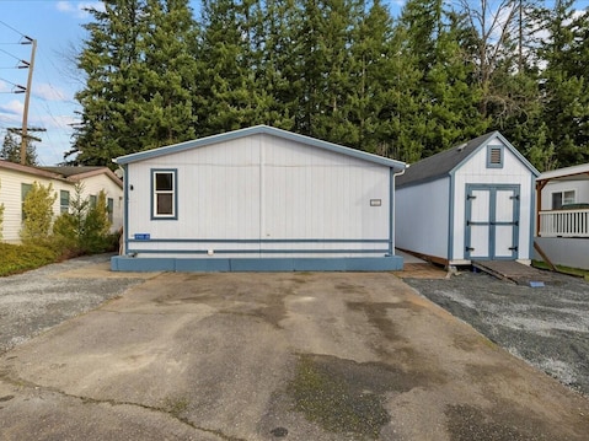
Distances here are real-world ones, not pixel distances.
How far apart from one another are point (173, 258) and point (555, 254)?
11497 millimetres

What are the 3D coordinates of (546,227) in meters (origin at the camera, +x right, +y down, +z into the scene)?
(8.30, 0.25, 12.28)

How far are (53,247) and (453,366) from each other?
476 inches

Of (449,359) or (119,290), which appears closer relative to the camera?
(449,359)

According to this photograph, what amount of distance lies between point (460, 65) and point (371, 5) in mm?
6305

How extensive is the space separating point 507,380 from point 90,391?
3618 mm

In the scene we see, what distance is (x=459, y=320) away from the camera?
17.5 feet

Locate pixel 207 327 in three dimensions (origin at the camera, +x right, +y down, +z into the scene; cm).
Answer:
(-114, 140, 487)

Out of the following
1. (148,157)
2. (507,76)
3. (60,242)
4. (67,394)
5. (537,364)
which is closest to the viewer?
(67,394)

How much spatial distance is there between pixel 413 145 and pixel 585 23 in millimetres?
12273

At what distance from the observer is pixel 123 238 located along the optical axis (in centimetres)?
1021

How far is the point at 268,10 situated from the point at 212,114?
7.44m

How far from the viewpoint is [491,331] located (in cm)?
479

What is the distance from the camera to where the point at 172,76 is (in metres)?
21.1

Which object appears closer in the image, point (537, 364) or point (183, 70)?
point (537, 364)

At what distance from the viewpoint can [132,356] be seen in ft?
12.6

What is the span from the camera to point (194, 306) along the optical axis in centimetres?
599

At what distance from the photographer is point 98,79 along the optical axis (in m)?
23.2

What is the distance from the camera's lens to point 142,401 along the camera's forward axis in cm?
291

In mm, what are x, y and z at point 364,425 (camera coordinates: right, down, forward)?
(486, 1429, 2593)

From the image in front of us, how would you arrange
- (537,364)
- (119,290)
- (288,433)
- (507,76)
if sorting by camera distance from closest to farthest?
(288,433)
(537,364)
(119,290)
(507,76)

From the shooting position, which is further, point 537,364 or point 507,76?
point 507,76

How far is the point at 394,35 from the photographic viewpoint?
21.5m
